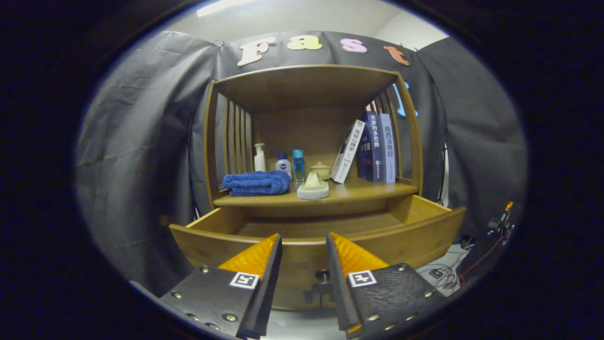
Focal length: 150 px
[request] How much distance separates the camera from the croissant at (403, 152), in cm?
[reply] I don't see the croissant anywhere in the frame.
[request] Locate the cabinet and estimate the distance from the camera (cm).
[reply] (410, 141), 33.3 cm
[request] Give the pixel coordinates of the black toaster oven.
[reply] I can't see the black toaster oven here.
